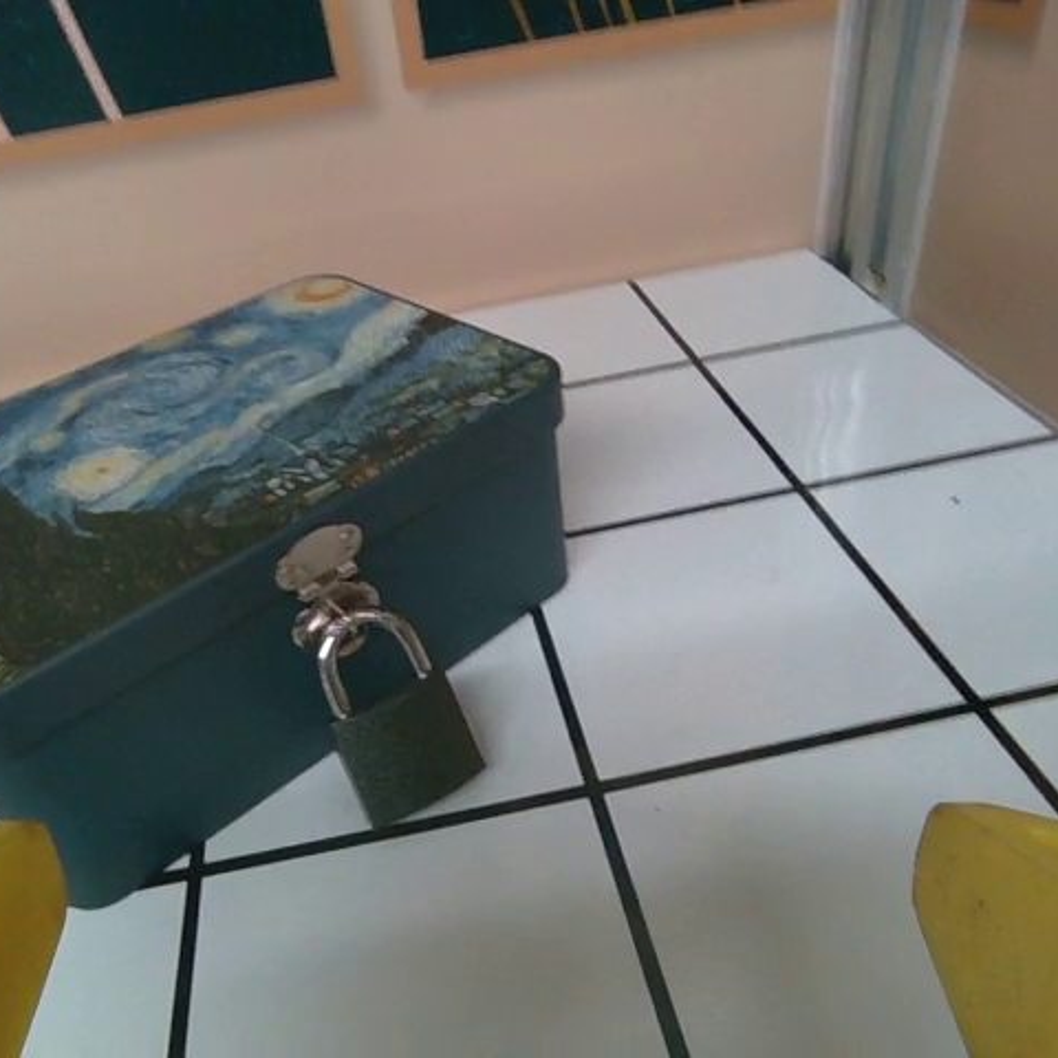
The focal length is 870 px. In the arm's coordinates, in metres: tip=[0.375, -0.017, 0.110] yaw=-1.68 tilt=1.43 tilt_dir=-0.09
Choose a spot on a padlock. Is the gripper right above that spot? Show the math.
Padlock: at (402, 741)
Where the gripper would land: below the picture
Gap right in the picture ≈ -0.027 m
Gap up in the picture ≈ 0.086 m
Picture right, in the arm's axes = (cos(yaw), sin(yaw)) = (cos(-1.68), sin(-1.68)) = (-0.109, -0.994)
Picture up, in the arm's axes = (-sin(yaw), cos(yaw)) = (0.994, -0.109)
Move = gap right · picture right + gap up · picture up = -0.027 · (-0.109, -0.994) + 0.086 · (0.994, -0.109) = (0.088, 0.017) m
New position = tip + move = (0.375, -0.017) + (0.088, 0.017) = (0.463, 0.000) m
Distance to move = √(0.088² + 0.017²) = 0.090 m
Lined up (within 0.02 m)? 0.090 ≥ 0.02, so no
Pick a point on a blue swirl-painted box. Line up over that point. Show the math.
Blue swirl-painted box: at (177, 519)
Where the gripper would land: below the picture
Gap right in the picture ≈ -0.071 m
Gap up in the picture ≈ 0.109 m
Picture right, in the arm's axes = (cos(yaw), sin(yaw)) = (cos(-1.68), sin(-1.68)) = (-0.109, -0.994)
Picture up, in the arm's axes = (-sin(yaw), cos(yaw)) = (0.994, -0.109)
Move = gap right · picture right + gap up · picture up = -0.071 · (-0.109, -0.994) + 0.109 · (0.994, -0.109) = (0.116, 0.059) m
New position = tip + move = (0.375, -0.017) + (0.116, 0.059) = (0.491, 0.042) m
Distance to move = √(0.116² + 0.059²) = 0.130 m
Lined up before moving (within 0.02 m)? 0.130 ≥ 0.02, so no
